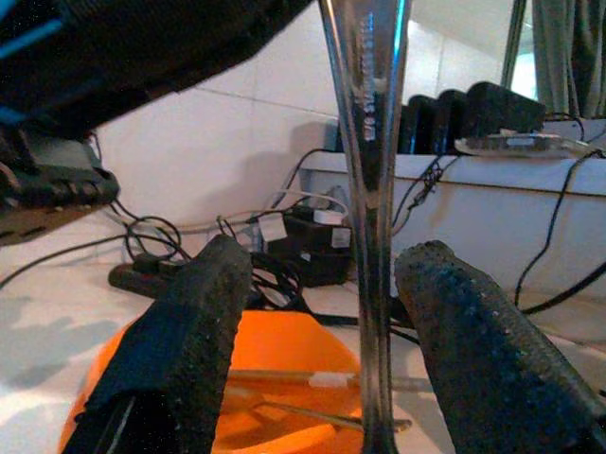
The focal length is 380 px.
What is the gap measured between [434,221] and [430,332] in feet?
1.657

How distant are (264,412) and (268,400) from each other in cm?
1.0

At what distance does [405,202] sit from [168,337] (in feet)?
1.917

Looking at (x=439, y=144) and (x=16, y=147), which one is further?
(x=439, y=144)

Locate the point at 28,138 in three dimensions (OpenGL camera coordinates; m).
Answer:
(-0.059, 0.018, -0.082)

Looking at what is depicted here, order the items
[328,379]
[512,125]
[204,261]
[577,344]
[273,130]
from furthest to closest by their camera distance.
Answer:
[273,130]
[512,125]
[577,344]
[328,379]
[204,261]

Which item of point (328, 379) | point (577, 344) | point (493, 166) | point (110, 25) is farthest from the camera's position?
point (493, 166)

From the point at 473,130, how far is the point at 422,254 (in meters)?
0.533

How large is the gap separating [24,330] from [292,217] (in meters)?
0.423

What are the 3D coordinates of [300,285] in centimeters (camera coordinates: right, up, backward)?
(0.1, -8.8, -52.5)

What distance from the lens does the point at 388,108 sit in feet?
0.263

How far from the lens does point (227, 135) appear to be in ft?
2.505

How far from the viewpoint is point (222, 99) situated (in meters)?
0.744

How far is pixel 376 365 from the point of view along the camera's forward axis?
0.090 metres

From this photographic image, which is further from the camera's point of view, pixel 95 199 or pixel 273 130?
pixel 273 130

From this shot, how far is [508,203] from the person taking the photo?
463mm

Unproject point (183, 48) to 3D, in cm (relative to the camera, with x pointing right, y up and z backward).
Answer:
(-2.3, 3.4, -7.4)

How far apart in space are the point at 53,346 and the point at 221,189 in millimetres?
440

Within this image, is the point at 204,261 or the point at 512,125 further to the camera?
the point at 512,125

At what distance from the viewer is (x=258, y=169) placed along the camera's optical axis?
811 millimetres

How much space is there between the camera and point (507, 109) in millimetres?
579

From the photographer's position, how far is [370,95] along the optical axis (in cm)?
8.0

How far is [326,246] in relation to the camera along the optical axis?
65.6cm
